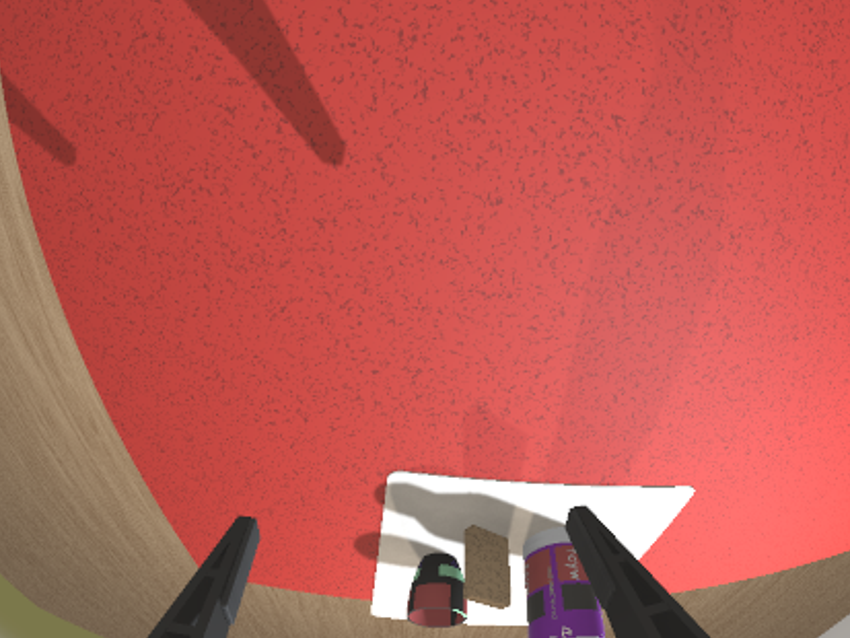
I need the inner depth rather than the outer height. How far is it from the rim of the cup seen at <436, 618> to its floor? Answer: 49 millimetres
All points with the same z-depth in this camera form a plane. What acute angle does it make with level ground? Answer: 32 degrees
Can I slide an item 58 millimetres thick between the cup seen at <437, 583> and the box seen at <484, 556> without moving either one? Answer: no
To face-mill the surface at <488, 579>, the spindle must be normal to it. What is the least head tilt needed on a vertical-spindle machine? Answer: 90 degrees
